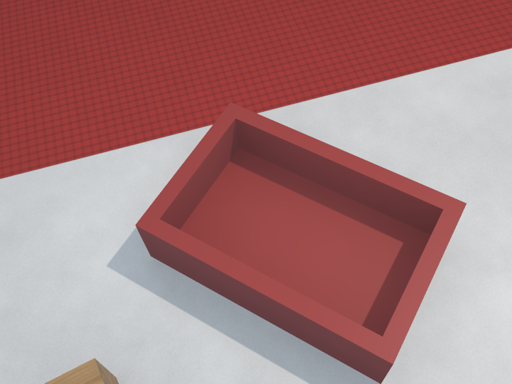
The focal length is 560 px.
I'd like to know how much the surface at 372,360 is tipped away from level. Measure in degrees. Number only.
90

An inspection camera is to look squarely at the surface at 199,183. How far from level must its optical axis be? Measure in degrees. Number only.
0

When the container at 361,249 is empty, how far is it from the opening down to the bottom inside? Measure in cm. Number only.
2.6

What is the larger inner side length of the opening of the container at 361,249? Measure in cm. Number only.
11.0

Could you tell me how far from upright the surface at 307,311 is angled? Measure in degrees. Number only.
90

